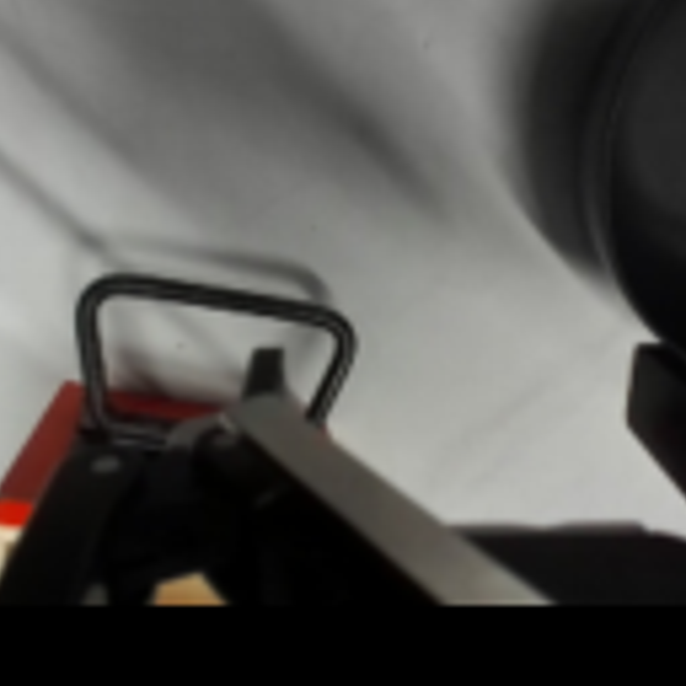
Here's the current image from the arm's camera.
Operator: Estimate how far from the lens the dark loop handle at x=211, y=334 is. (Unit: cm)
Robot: Close to 27.6 centimeters.
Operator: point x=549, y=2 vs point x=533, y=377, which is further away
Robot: I'd go with point x=533, y=377.
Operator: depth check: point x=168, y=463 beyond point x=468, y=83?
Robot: Nope.
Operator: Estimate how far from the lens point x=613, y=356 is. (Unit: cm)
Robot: I'd say 30.3 centimeters.
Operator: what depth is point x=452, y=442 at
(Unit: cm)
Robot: It's about 31.5 centimeters away.
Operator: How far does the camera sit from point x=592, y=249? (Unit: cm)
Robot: It's 27.8 centimeters away.
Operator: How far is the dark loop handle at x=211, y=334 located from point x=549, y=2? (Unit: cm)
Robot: About 18.6 centimeters.
